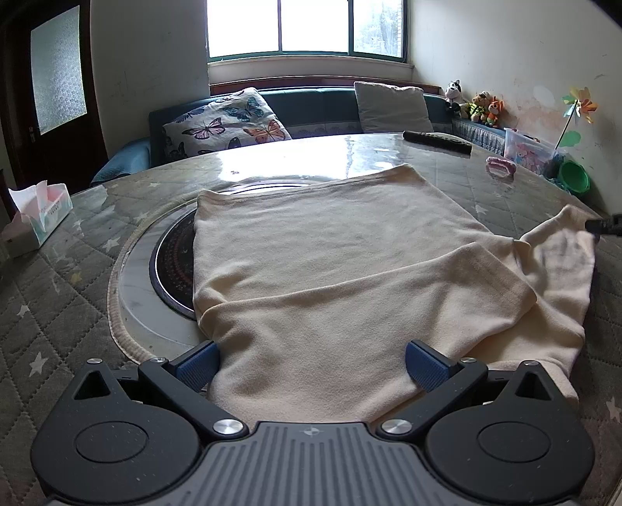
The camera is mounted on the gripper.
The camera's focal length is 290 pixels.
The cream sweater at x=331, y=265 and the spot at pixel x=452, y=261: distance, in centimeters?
Approximately 9.5 cm
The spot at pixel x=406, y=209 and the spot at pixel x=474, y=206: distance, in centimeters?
Approximately 10.6 cm
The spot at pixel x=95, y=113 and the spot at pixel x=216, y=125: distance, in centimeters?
Approximately 94.4 cm
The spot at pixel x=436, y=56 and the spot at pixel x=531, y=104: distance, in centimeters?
Approximately 113.2 cm
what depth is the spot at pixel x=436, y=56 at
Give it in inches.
Approximately 77.8 in
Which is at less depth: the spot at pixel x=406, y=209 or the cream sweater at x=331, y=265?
The cream sweater at x=331, y=265
